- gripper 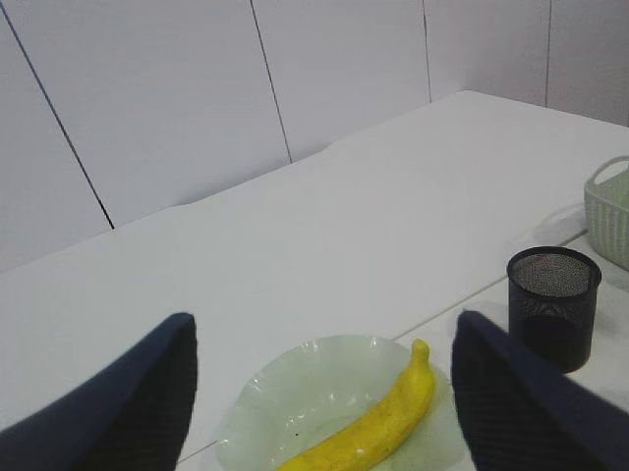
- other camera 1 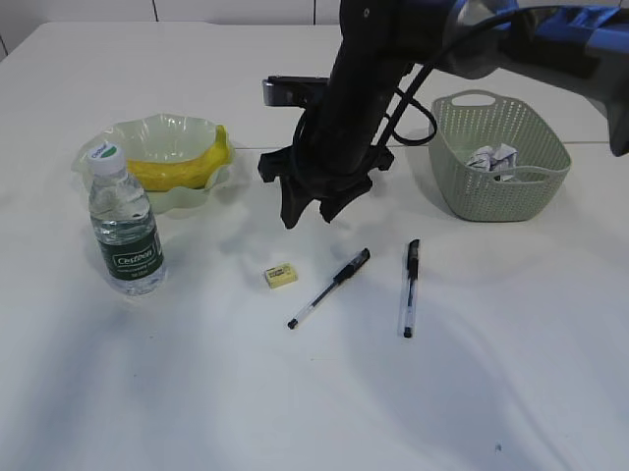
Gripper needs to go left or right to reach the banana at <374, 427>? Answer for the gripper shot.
Right, I think.

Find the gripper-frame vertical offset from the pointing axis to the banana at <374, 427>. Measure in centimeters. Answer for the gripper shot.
Just 27 cm down.

